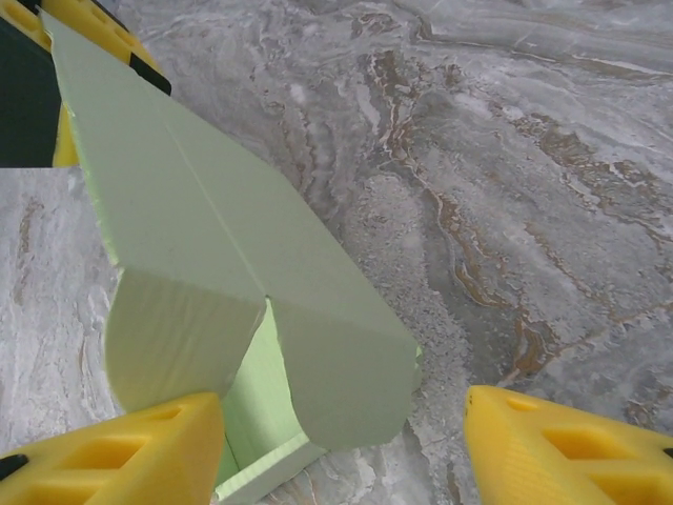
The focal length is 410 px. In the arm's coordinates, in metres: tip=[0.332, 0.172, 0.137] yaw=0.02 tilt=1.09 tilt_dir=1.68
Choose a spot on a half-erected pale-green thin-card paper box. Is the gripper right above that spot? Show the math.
Half-erected pale-green thin-card paper box: pixel (242, 304)
Spot straight below the gripper: (361, 437)
Gap right in the image ≈ -0.018 m
Gap up in the image ≈ 0.017 m
Image right, in the arm's axes = (cos(yaw), sin(yaw)) = (cos(0.02), sin(0.02)) = (1.000, 0.020)
Image up, in the arm's axes = (-sin(yaw), cos(yaw)) = (-0.020, 1.000)
Move = gap right × image right + gap up × image up = -0.018 × (1.000, 0.020) + 0.017 × (-0.020, 1.000) = (-0.018, 0.017) m
New position = tip + move = (0.332, 0.172) + (-0.018, 0.017) = (0.314, 0.189) m
Length of the move = √((-0.018)² + 0.017²) = 0.025 m
Lined up (within 0.02 m)? 0.025 ≥ 0.02, so no
